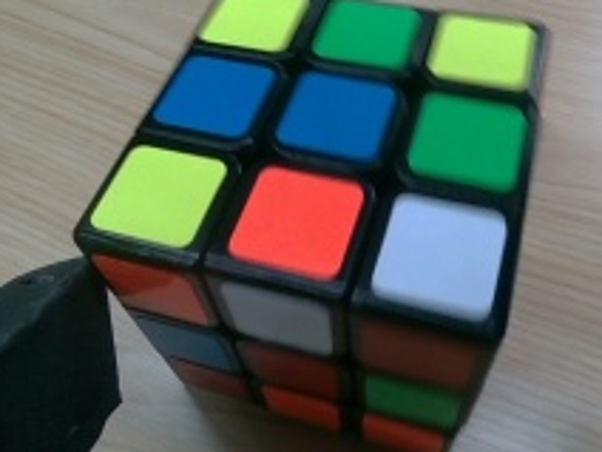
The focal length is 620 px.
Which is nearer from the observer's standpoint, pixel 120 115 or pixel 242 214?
pixel 242 214

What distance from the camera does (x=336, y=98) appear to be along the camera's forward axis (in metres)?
0.079

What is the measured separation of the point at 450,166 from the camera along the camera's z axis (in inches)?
2.80

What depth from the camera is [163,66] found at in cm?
18.4

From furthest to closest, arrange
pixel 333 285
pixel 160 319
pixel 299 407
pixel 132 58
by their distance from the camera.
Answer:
pixel 132 58 > pixel 299 407 > pixel 160 319 > pixel 333 285

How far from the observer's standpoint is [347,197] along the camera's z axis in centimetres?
7.1

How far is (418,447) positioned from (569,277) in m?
0.052

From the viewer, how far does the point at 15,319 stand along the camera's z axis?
7.2 cm

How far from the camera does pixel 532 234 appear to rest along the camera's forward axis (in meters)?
0.139

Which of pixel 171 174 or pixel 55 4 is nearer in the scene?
pixel 171 174

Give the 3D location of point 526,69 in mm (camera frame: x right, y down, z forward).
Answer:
(33, -23, 87)

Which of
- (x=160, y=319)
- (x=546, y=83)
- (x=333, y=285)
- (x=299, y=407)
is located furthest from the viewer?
(x=546, y=83)

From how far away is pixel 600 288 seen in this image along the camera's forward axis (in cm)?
12.9

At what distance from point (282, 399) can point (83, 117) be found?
103 millimetres

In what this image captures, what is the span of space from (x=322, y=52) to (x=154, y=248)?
34 mm

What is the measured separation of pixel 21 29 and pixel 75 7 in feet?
0.058

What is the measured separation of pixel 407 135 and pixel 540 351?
7.1 centimetres

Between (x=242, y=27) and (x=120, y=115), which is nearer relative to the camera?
(x=242, y=27)

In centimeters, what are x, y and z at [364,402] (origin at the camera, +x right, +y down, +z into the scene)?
(1.1, 2.9, 9.9)

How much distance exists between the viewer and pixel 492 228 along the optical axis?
2.62 inches

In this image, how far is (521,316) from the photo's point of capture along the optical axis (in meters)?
0.128

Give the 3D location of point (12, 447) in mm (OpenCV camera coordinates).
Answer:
(-31, 24, 70)

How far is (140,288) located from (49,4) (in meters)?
0.160
